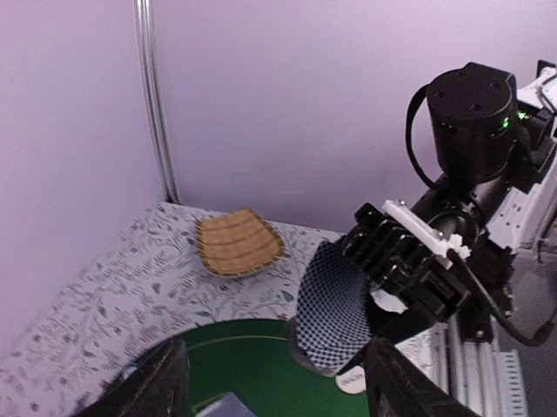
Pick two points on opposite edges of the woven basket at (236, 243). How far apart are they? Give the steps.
Physical span ≈ 16.5 cm
Opposite edges: (199, 254), (278, 234)
Span in the image = √((278 − 199)² + (254 − 234)²) = 81 px
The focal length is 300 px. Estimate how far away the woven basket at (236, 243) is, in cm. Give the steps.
Depth = focal length × physical span ÷ span in the image = 300 × 16.5 ÷ 81 = 61.1 cm
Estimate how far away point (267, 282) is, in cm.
54.2
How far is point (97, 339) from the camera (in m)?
0.414
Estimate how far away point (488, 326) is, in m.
0.405
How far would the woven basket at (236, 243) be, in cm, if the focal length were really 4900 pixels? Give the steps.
Depth = focal length × physical span ÷ span in the image = 4900 × 16.5 ÷ 81 = 998.1 cm
